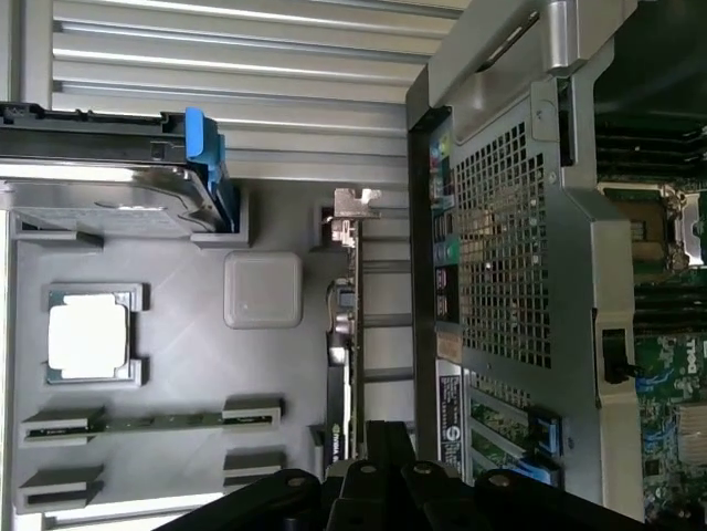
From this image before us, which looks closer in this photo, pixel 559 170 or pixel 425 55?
pixel 559 170

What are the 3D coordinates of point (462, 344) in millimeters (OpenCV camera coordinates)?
(66, 45, 264)

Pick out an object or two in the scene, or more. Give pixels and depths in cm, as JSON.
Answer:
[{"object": "tray", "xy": [167, 365], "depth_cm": 28.0}, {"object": "hard drive", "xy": [112, 198], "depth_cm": 17.1}, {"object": "processor", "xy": [90, 339], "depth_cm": 26.0}, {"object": "memory stick", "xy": [156, 420], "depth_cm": 27.1}, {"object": "gpu", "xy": [339, 332], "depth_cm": 23.4}]

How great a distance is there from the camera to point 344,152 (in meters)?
0.317

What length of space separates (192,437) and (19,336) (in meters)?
0.123

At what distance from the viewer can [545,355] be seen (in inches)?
7.24

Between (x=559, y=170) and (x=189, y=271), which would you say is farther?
(x=189, y=271)

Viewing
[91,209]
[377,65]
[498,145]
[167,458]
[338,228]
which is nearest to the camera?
[91,209]

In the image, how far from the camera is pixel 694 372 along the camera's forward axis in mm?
340

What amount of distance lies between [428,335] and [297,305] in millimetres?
162

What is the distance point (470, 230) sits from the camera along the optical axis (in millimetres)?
253

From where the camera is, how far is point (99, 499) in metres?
0.270

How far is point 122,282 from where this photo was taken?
0.277 m

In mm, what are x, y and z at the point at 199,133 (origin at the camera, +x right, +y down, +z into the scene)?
(-49, -44, 139)

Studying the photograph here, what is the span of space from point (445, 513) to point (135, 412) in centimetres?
25.1

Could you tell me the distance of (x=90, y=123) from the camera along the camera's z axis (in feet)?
0.465

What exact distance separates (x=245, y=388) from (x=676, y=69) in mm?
341

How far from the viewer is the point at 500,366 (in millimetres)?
219
